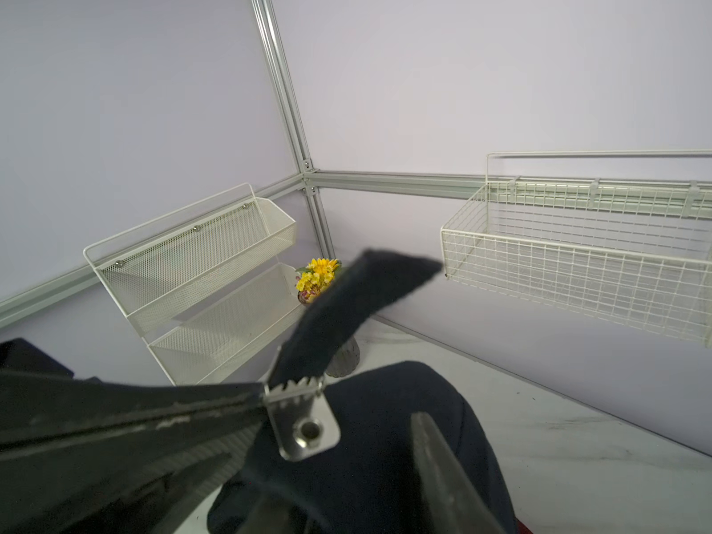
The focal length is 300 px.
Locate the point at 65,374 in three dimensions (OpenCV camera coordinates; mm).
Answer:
(-106, 36, 113)

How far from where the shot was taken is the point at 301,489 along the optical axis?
0.073 m

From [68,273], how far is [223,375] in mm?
298

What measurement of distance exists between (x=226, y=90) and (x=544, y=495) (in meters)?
0.897

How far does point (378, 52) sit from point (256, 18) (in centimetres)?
32.4

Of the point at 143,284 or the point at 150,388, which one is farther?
the point at 143,284

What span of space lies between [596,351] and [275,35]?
86.1 cm

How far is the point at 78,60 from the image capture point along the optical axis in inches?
18.62

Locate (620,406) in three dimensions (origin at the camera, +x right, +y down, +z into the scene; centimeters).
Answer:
(47.3, 23.2, 52.4)

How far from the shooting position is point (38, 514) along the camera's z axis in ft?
0.208

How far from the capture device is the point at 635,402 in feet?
1.646

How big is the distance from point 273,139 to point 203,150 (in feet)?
0.545

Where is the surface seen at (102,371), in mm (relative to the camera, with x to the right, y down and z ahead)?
(-472, 182, 575)

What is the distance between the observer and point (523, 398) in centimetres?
58.5

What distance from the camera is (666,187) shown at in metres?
0.339

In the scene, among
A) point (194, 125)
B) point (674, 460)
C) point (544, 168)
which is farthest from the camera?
point (194, 125)

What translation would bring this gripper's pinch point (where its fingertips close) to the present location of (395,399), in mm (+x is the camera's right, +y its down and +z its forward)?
(13, 2, 28)

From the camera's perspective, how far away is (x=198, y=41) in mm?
579

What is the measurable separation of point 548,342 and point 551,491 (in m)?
0.226

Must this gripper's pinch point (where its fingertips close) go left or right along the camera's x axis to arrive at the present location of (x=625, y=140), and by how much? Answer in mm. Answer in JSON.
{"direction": "right", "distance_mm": 326}

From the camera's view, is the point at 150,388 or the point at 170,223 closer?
the point at 150,388

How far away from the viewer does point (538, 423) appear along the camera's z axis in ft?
1.780

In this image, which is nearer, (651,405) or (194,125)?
(651,405)

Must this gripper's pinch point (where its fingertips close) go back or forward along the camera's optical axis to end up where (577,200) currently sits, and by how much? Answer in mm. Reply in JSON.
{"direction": "forward", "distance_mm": 306}

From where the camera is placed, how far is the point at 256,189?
727 millimetres

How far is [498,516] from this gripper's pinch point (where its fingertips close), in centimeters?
7.4

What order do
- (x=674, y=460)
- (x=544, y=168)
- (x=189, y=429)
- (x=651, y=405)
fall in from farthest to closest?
(x=651, y=405) > (x=674, y=460) > (x=544, y=168) > (x=189, y=429)
